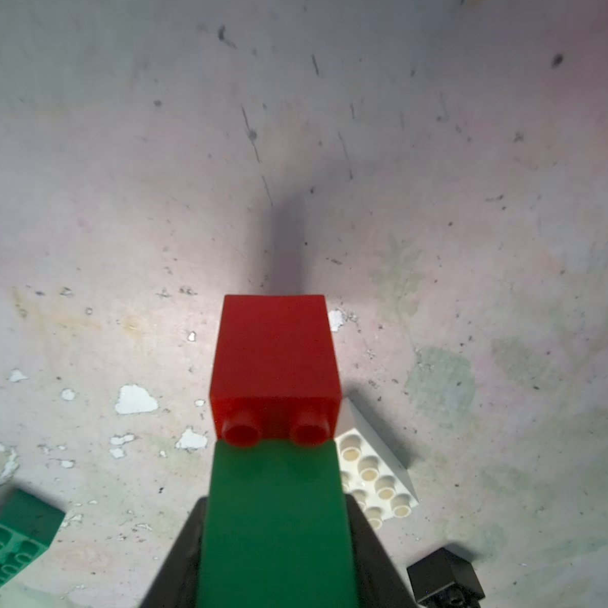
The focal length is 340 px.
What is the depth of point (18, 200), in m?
0.125
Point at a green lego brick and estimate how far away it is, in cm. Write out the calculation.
Position in the image: (278, 558)
Edge pixels: (204, 523), (348, 523)
Apparent span = 348 − 204 = 144 px
Real span ≈ 3.0 cm
Depth = focal length × real span / apparent span = 340 × 3.0 / 144 = 7.1 cm
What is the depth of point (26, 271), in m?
0.138
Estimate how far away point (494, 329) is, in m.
0.149
